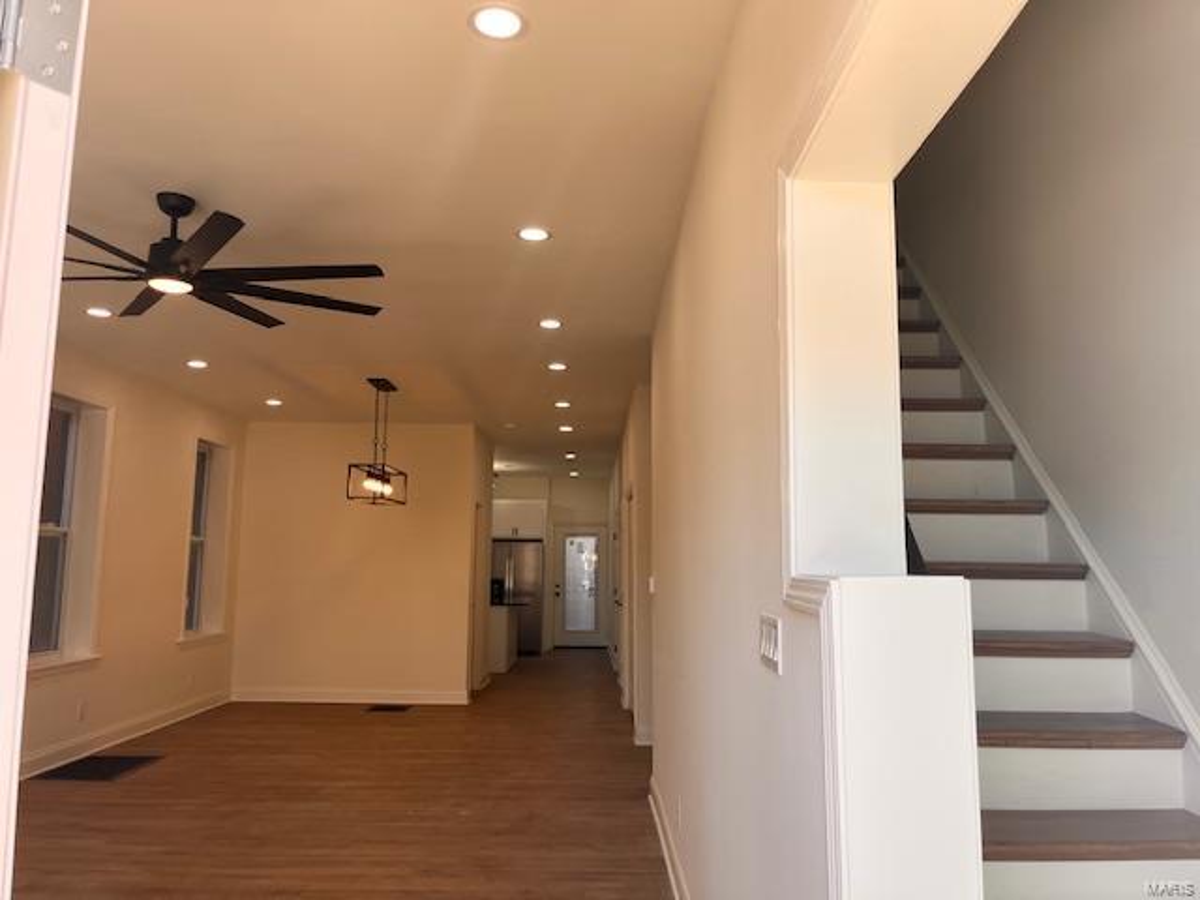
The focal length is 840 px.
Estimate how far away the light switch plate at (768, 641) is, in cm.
170.7
